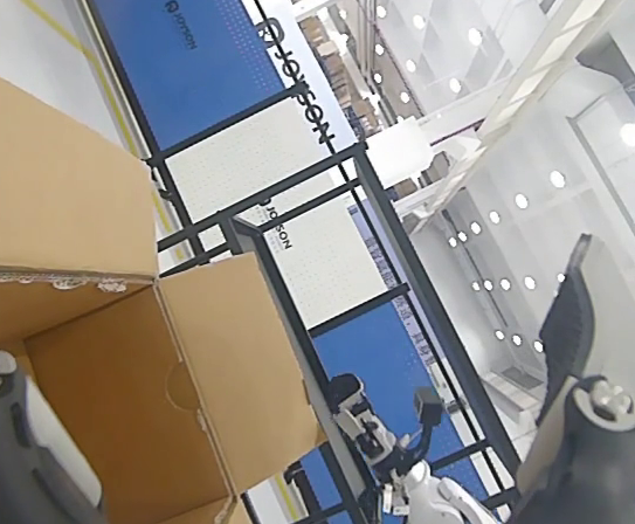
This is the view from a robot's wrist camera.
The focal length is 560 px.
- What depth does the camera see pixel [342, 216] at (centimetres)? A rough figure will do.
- roughly 327 cm
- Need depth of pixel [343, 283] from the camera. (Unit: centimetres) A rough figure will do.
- roughly 328 cm
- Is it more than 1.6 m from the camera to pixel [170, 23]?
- yes
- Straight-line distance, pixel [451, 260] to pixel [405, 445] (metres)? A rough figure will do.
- roughly 5.94 m
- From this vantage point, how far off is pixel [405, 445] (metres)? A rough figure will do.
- roughly 0.83 m
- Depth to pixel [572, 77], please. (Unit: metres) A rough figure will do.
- roughly 6.18 m
